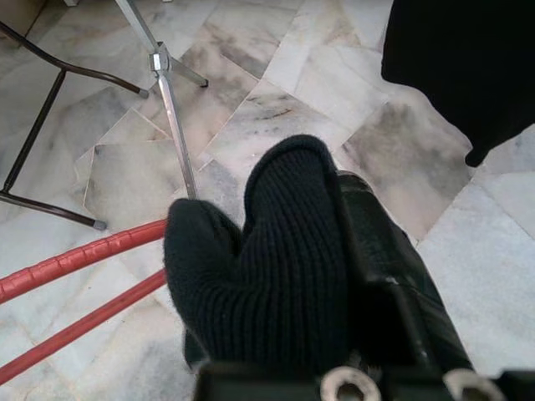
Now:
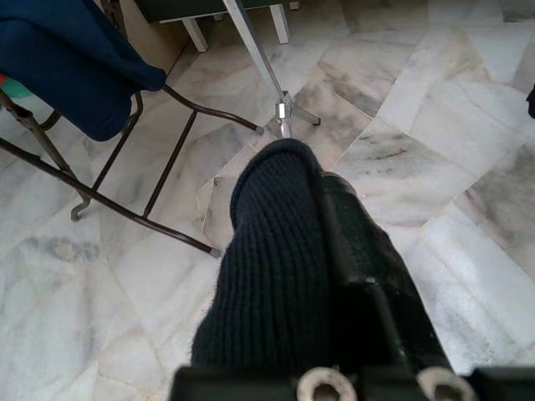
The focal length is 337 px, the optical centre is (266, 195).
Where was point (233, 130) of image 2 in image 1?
[114, 94]
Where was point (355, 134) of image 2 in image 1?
[243, 96]
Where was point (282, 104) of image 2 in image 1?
[156, 55]
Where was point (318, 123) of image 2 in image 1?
[205, 85]
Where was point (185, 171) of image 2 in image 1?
[59, 140]
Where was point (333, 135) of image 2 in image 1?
[221, 97]
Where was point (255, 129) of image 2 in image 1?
[138, 92]
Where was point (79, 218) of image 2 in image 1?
out of view
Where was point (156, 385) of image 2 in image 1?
[38, 376]
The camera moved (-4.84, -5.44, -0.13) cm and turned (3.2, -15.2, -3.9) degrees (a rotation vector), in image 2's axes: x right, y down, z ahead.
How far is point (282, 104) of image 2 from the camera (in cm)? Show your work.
In image 1: (156, 55)
Lens distortion: small
Without the rotation = (156, 55) rotated by (-3.2, 15.2, 3.9) degrees = (259, 79)
Shift in y = 79 - 104 = -25 px
Pixels from centre = 79 - 195 = -116 px
Depth = (focal length × move down - pixels from centre × move ahead) / shift = (337 × (-5.44) - (-116) × (-0.13)) / (-25) = (-1833.28 - 15.08) / (-25) = -1848.36 / (-25) = 73.9 cm
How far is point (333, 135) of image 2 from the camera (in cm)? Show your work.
In image 1: (221, 97)
Lens distortion: small
Without the rotation = (221, 97) rotated by (-3.2, 15.2, 3.9) degrees = (317, 117)
Shift in y = 117 - 135 = -18 px
Pixels from centre = 117 - 195 = -78 px
Depth = (focal length × move down - pixels from centre × move ahead) / shift = (337 × (-5.44) - (-78) × (-0.13)) / (-18) = (-1833.28 - 10.14) / (-18) = -1843.42 / (-18) = 102.4 cm
